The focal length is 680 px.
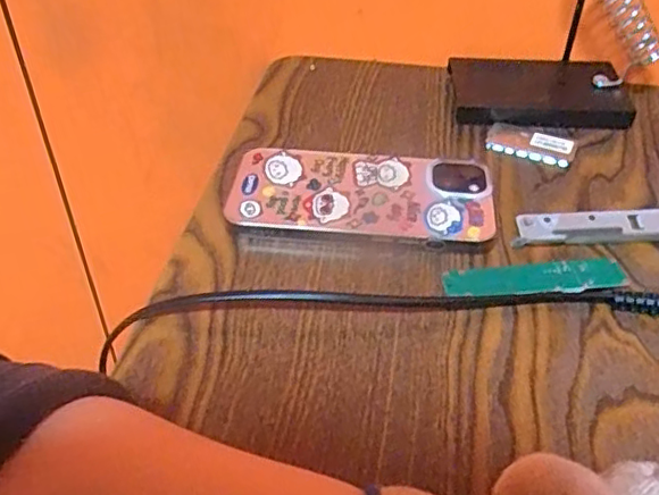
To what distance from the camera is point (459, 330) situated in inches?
12.36

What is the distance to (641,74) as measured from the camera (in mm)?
472

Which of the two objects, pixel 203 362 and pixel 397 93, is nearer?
pixel 203 362

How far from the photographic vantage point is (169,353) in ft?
1.00

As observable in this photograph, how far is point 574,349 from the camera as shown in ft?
1.00

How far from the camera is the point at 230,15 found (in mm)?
516

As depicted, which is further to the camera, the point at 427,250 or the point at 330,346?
the point at 427,250

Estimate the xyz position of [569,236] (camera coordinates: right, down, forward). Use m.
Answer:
(0.123, -0.006, 0.347)

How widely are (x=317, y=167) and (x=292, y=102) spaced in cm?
8.4

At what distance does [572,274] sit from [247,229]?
0.544 ft

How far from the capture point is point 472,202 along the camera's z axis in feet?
1.19

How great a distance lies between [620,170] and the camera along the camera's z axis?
0.40 meters

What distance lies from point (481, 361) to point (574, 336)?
47 millimetres

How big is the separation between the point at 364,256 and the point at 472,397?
0.313ft

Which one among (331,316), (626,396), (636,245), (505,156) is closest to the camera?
(626,396)

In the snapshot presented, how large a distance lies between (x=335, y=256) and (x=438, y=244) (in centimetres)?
5.3

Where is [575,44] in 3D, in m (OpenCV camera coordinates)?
(0.166, -0.137, 0.458)

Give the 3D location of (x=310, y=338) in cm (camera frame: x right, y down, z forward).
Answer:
(-0.9, 4.2, 31.0)

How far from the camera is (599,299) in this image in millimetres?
322

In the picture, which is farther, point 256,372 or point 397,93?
point 397,93

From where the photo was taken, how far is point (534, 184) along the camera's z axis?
39.1 centimetres

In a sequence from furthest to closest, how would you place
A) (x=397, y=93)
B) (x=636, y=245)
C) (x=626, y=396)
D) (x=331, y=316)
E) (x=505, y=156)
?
(x=397, y=93) → (x=505, y=156) → (x=636, y=245) → (x=331, y=316) → (x=626, y=396)

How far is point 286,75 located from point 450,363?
0.26 meters
